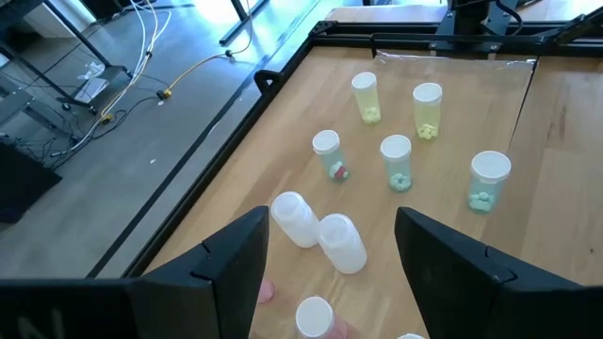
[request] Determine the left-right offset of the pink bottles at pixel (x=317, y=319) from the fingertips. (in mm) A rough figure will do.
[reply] left: 2
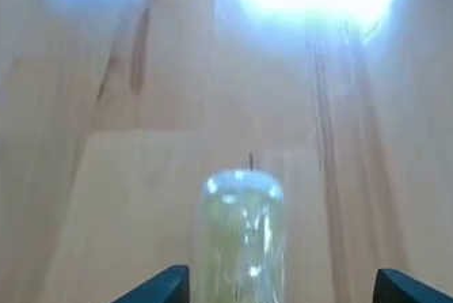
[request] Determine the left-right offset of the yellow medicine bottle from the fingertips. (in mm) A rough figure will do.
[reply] left: 10
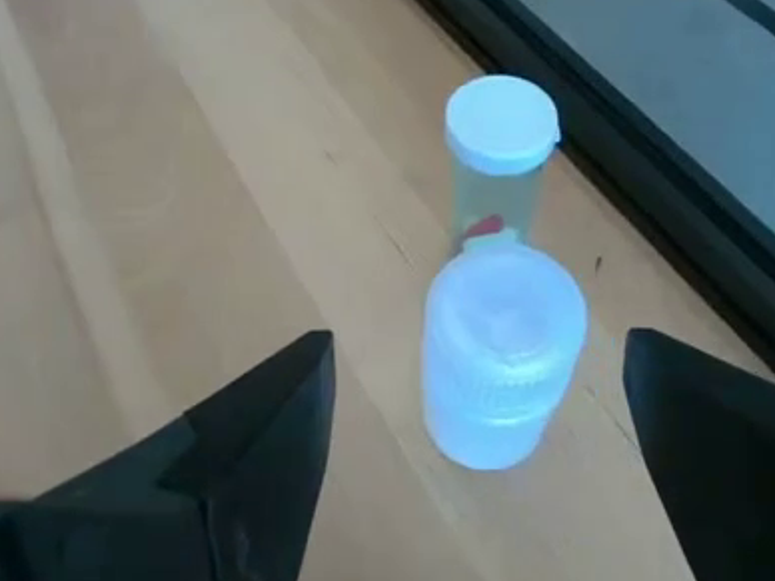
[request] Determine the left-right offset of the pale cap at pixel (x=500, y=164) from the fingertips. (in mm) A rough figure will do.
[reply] right: 5
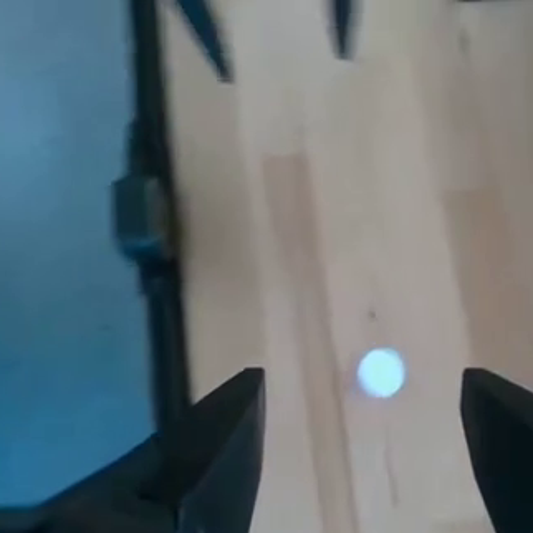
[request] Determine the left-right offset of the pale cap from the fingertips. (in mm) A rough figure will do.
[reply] right: 22
